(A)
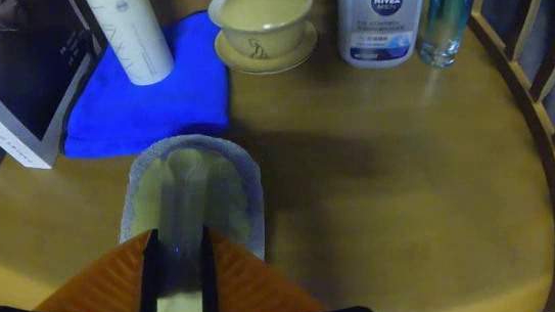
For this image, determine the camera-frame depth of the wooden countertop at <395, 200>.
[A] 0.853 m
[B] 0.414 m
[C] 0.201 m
C
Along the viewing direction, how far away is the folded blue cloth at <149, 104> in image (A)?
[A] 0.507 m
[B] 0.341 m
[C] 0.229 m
C
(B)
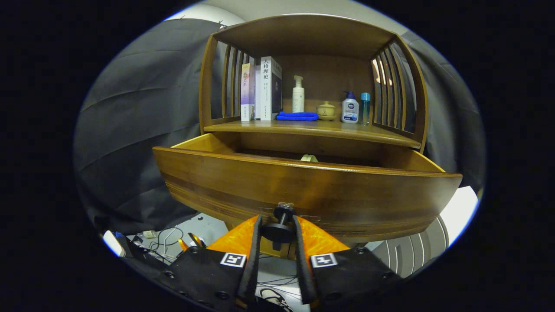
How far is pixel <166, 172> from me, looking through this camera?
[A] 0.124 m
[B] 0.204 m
B
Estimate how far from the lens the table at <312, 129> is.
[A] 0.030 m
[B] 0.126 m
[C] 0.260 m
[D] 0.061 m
C
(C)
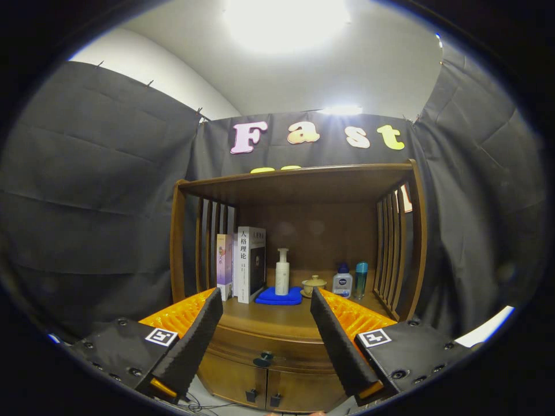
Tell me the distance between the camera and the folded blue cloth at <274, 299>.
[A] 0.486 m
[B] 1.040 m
A
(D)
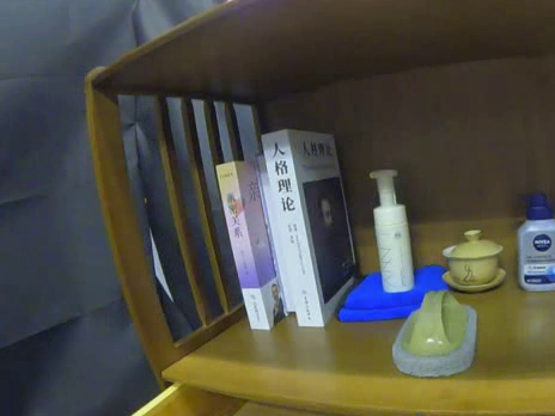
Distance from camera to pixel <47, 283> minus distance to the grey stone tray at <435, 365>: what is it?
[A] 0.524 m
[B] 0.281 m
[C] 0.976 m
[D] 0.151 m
A
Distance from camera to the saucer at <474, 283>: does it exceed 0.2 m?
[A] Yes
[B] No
A
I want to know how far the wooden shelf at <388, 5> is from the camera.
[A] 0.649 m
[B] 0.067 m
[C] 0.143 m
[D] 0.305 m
D
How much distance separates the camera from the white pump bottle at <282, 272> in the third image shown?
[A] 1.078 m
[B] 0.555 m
B
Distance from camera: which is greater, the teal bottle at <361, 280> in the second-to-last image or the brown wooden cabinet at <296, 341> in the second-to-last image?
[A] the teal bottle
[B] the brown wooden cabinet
A
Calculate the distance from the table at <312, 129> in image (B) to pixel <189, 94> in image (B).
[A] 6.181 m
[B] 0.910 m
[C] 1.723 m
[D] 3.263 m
B
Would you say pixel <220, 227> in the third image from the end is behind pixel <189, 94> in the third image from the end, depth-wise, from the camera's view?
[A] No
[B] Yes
B
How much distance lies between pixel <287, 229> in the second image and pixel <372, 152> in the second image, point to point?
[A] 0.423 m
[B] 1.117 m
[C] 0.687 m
A
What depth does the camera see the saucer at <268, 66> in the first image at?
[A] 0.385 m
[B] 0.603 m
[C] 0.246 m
C
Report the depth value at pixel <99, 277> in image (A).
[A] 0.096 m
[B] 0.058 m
A
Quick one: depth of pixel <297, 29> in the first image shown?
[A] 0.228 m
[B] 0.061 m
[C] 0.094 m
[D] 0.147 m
A
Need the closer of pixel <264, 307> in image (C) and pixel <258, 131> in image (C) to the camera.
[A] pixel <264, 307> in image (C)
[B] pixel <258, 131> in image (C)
A
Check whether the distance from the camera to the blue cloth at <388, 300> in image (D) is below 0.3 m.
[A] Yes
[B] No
B
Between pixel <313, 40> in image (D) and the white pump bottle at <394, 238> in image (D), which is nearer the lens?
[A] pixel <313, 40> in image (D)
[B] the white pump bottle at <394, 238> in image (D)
A
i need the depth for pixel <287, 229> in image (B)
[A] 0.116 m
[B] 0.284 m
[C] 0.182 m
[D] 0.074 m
A
